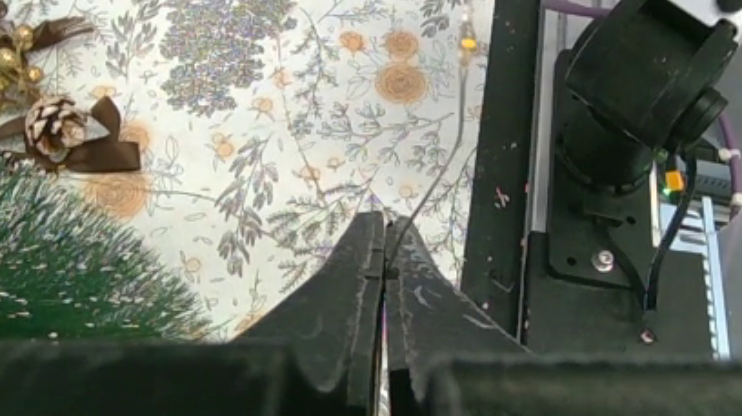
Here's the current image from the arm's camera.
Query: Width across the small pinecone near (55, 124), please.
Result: 3.5 cm.
